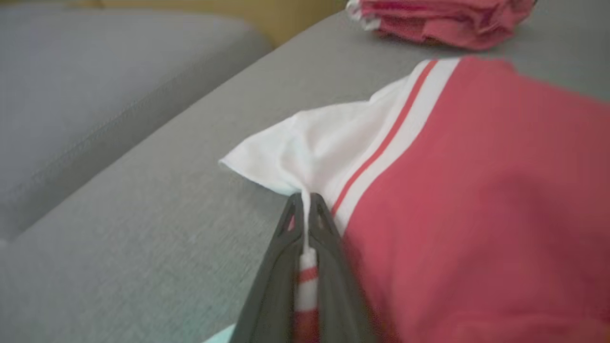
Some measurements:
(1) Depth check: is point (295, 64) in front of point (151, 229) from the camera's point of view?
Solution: no
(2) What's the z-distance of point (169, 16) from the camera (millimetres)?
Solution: Along the camera's viewing axis, point (169, 16) is 515 mm out.
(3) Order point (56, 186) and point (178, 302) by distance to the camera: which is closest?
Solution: In the depth comparison of point (56, 186) and point (178, 302), the closer one is point (178, 302).
